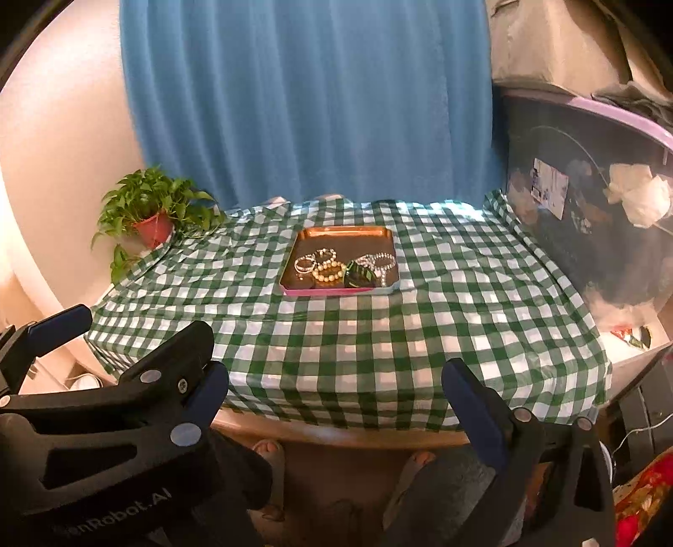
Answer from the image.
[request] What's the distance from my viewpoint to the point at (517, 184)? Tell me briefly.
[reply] The distance between the lens and the point at (517, 184) is 0.602 m.
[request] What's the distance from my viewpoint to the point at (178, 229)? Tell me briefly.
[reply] The distance between the lens and the point at (178, 229) is 0.796 m.
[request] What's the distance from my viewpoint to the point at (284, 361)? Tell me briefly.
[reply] The distance between the lens and the point at (284, 361) is 0.411 m.
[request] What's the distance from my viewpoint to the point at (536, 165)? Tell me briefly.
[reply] The distance between the lens and the point at (536, 165) is 0.463 m.
